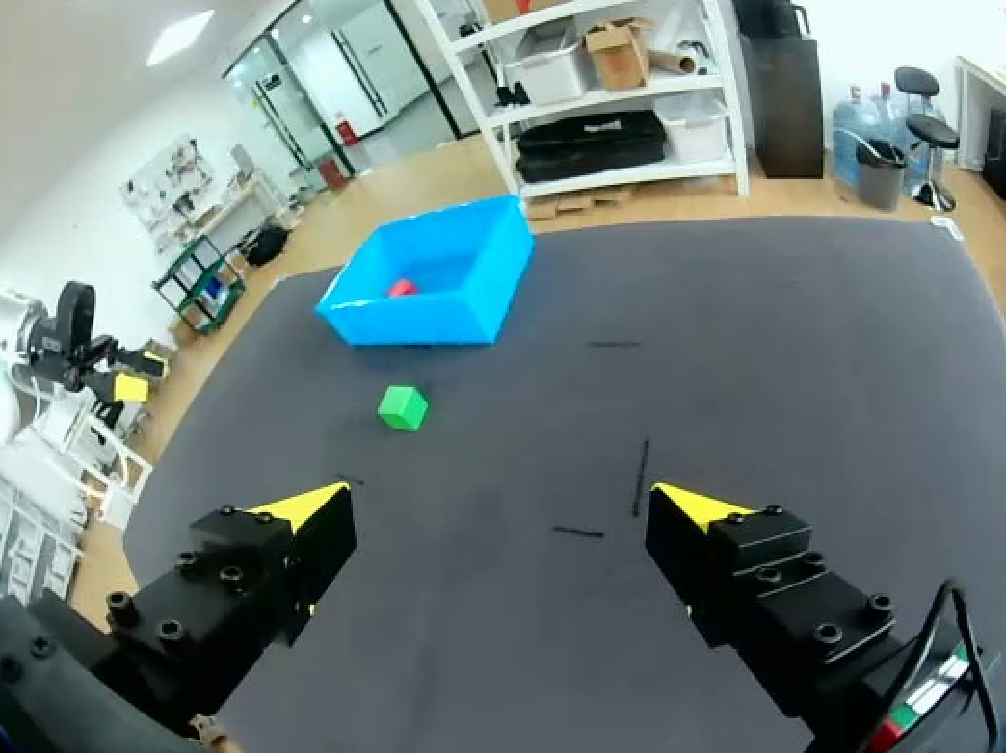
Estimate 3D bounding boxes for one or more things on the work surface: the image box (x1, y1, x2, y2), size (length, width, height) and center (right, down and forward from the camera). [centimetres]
green cube: [378, 385, 428, 431]; [3.4, 3.3, 2.8]; [-8.9, 3.4, 37.1] cm

